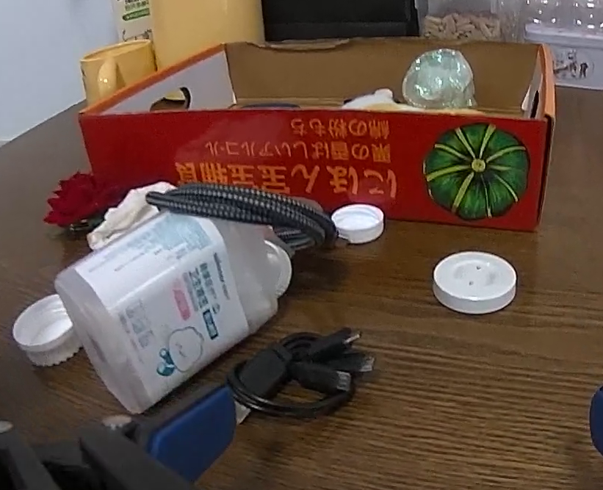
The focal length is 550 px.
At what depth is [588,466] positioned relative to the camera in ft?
0.537

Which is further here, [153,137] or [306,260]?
[153,137]

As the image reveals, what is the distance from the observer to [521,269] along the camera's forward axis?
0.889 ft

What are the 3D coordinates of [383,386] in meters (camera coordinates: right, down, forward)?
(0.033, 0.058, 0.217)

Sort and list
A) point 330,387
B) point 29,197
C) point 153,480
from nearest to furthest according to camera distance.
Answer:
point 153,480 < point 330,387 < point 29,197

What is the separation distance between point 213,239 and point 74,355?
109 millimetres

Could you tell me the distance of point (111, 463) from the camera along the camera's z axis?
0.257 feet

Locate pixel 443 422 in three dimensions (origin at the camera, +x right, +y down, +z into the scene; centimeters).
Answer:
(5.3, 6.8, 19.6)

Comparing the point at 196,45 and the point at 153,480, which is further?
the point at 196,45

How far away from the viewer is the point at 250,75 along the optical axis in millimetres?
565

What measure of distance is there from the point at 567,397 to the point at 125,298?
0.176 meters

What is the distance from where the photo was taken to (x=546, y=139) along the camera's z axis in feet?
0.871

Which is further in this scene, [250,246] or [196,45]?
[196,45]

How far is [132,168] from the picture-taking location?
38.6 cm

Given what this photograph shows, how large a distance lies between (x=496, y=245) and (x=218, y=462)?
0.626ft

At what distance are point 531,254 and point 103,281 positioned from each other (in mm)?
217

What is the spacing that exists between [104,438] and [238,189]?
153mm

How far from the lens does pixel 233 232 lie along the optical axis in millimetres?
227

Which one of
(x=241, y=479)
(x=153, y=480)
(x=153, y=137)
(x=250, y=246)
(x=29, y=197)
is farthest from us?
(x=29, y=197)

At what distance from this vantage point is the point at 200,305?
0.220 metres

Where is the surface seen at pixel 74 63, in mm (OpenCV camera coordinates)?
(-491, -373, 1038)

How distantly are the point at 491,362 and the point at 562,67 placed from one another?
47.1cm

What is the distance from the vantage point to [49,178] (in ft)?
1.606
